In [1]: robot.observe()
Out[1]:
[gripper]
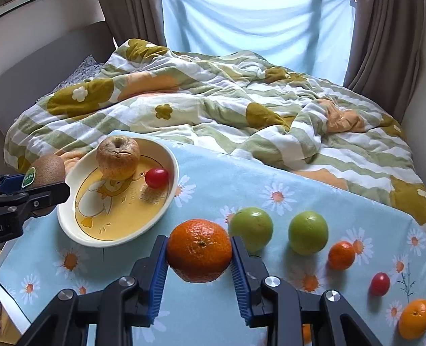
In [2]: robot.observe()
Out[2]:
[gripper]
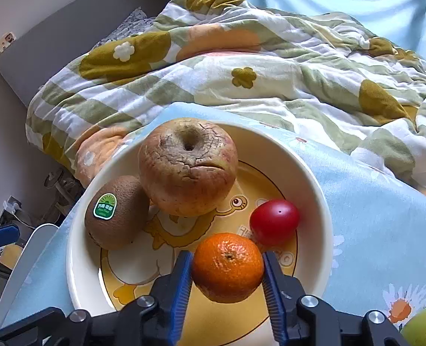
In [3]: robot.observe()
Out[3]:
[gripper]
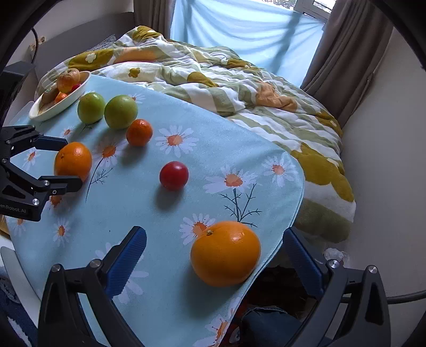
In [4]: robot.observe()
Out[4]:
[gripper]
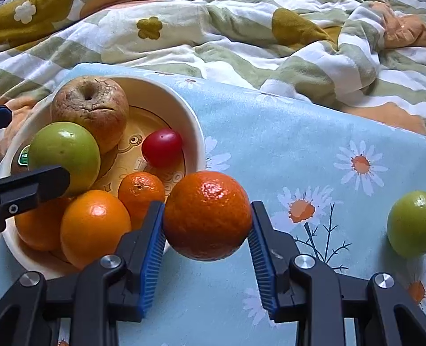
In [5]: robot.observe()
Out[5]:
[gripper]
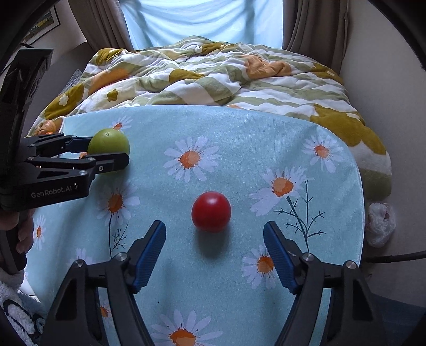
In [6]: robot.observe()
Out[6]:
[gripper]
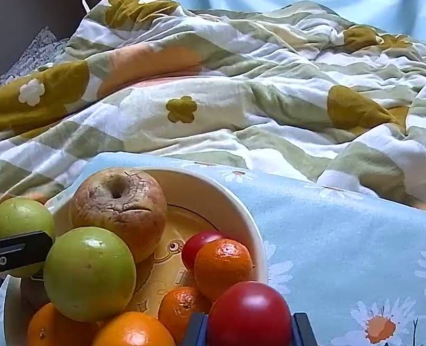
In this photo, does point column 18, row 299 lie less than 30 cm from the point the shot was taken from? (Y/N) Y
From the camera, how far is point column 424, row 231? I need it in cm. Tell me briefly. 21.5 cm from the camera.
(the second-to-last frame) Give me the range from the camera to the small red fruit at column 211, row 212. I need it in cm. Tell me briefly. Around 11.9 cm.
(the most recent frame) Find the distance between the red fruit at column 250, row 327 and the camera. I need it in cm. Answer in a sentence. Its depth is about 9.4 cm.
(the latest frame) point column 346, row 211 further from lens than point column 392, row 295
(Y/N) Y
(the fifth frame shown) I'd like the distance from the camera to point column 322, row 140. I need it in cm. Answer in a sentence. The depth is 16.7 cm.
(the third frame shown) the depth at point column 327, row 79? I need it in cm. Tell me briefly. About 77.2 cm from the camera.
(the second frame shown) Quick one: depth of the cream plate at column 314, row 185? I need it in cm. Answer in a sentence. The cream plate at column 314, row 185 sits about 14.1 cm away.
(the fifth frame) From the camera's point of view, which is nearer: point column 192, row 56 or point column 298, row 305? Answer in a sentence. Point column 298, row 305 is closer to the camera.
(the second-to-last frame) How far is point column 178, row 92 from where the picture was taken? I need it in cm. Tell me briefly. Somewhere near 41.2 cm.
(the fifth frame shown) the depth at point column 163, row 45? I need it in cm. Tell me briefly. Close to 102.1 cm.
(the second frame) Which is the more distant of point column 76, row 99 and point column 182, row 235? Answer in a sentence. Point column 76, row 99, it's more distant.
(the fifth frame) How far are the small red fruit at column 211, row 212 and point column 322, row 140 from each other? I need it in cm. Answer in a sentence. It's about 16.4 cm.
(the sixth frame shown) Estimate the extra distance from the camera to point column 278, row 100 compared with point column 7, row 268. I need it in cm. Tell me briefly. By about 49.0 cm.
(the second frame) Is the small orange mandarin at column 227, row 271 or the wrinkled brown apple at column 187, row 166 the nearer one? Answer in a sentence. I'd say the small orange mandarin.
